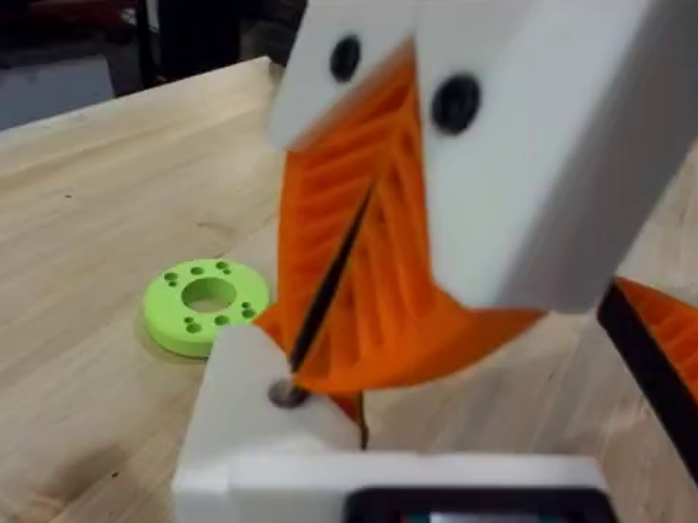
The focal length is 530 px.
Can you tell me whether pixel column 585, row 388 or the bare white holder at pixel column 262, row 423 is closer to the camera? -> The bare white holder at pixel column 262, row 423.
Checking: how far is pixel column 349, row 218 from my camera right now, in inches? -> 5.7 inches.
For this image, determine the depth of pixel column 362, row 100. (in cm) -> 13.7 centimetres.
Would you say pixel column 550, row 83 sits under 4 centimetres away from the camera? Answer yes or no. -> No.
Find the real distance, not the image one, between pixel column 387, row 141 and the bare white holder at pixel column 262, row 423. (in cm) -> 7.3 centimetres.
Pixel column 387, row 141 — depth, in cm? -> 13.1 centimetres.
